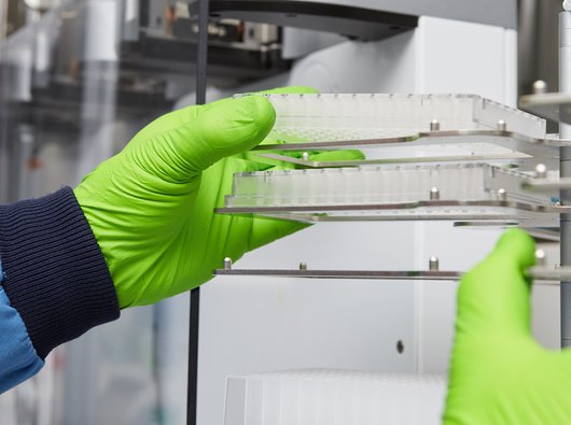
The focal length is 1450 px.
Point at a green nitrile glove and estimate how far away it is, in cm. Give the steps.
Location: (180, 199)
Endpoints: (113, 281), (290, 87)
Span in the image = sqrt((290 - 113)^2 + (281 - 87)^2) = 263 px
True span ≈ 12.0 cm
Depth = focal length * true span / span in the image = 1450 * 12.0 / 263 = 66.2 cm
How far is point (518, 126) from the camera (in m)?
0.582
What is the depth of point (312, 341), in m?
0.798
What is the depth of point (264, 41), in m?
0.869
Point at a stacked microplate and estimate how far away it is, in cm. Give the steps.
Location: (403, 159)
Endpoints: (235, 175), (555, 163)
Span in the image = sqrt((555 - 235)^2 + (175 - 163)^2) = 320 px
True span ≈ 12.9 cm
Depth = focal length * true span / span in the image = 1450 * 12.9 / 320 = 58.5 cm
